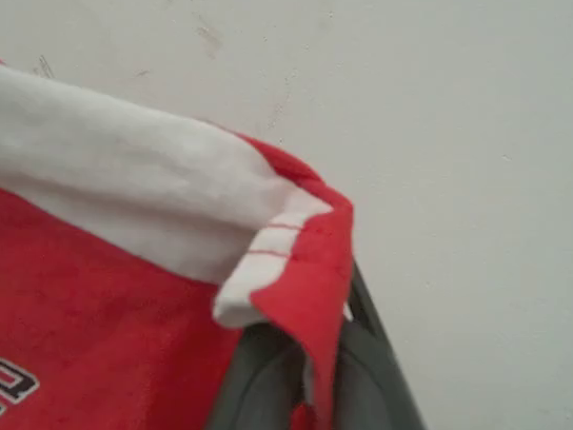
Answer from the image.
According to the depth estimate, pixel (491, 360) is 27.4 cm from the camera.
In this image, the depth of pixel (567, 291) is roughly 26.3 cm.
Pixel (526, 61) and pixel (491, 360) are 16.2 cm apart.
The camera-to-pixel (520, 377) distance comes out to 27.2 cm.
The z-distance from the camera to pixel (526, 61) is 27.0 cm.
